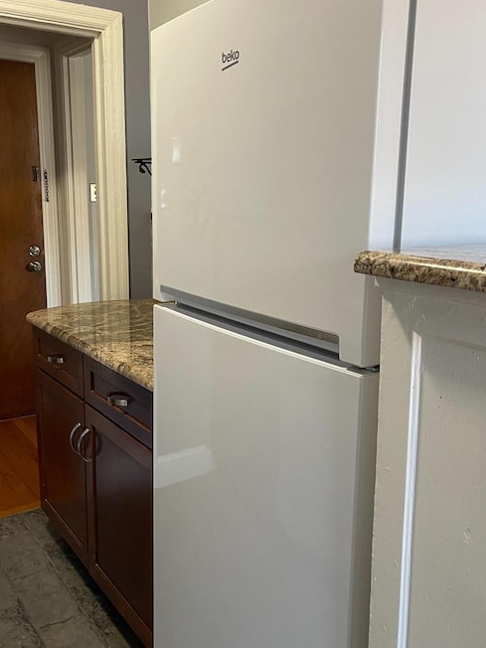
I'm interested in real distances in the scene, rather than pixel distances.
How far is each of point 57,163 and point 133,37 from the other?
1168mm

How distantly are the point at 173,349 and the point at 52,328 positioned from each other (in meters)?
0.97

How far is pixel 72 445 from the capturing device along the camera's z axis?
81.2 inches

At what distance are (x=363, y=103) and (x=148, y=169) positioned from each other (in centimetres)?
199

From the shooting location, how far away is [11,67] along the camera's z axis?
3389 mm

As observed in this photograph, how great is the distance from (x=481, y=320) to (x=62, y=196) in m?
3.23

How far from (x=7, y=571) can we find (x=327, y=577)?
1741mm

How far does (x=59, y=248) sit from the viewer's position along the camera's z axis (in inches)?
142

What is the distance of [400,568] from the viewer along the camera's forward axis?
791 millimetres

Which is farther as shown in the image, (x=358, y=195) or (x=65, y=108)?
(x=65, y=108)

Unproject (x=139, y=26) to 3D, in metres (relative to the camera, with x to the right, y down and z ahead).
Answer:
(-0.43, -1.23, 2.56)

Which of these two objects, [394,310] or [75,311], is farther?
[75,311]

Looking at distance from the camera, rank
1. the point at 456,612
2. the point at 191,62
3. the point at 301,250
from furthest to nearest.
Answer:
the point at 191,62 → the point at 301,250 → the point at 456,612

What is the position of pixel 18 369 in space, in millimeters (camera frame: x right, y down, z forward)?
(-1314, 264, 3676)

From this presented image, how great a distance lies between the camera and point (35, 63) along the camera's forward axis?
11.2 ft

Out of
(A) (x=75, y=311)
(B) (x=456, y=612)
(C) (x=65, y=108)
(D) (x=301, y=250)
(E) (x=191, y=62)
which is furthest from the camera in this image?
(C) (x=65, y=108)

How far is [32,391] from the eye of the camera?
3.75 metres

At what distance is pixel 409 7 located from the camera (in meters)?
0.77

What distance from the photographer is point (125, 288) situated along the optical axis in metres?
2.72

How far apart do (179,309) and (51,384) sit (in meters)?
1.12

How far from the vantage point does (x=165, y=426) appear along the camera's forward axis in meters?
1.34

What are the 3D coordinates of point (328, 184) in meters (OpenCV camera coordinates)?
(0.12, -0.19, 0.85)

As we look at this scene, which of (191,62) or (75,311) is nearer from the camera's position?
(191,62)
